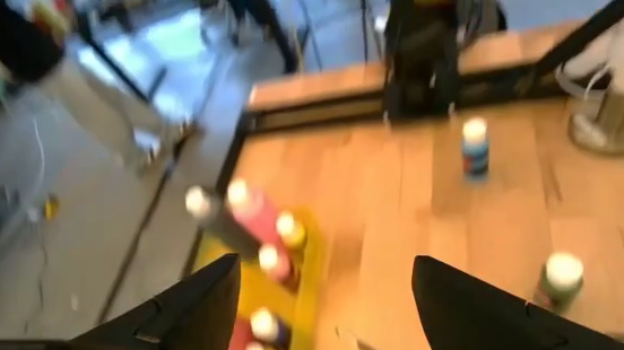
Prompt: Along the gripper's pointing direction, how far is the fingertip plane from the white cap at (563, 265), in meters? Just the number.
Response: 0.202

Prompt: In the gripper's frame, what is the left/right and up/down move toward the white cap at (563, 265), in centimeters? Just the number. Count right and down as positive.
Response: 24.1, 11.1

